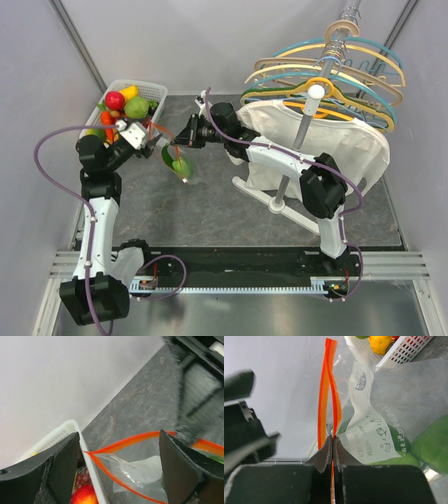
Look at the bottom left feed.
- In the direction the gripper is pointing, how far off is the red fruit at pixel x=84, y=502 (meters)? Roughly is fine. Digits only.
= 0.03
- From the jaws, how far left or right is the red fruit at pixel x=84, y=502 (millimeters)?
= left by 77
